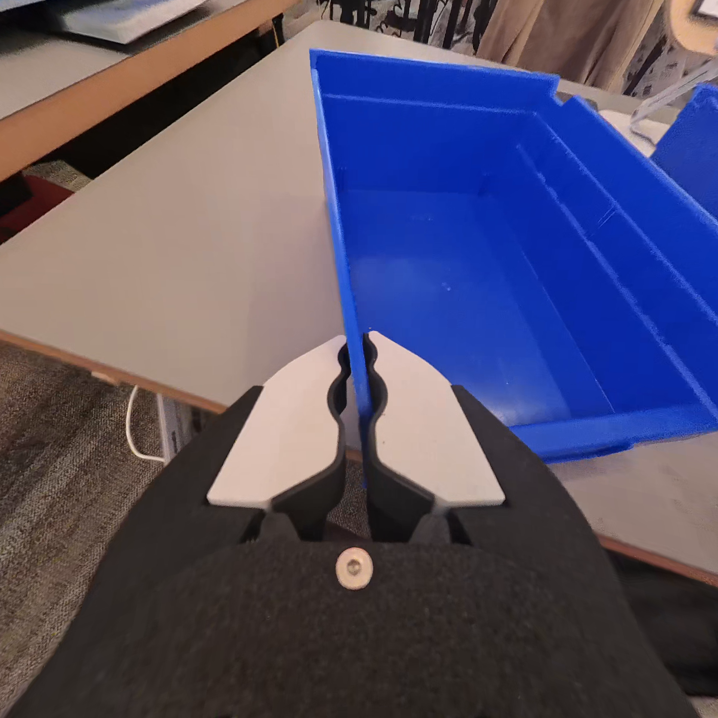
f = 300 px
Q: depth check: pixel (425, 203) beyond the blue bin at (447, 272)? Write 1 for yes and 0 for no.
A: 1
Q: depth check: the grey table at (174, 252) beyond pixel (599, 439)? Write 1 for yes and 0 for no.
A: 1
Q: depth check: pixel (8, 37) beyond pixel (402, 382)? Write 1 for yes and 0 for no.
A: 1
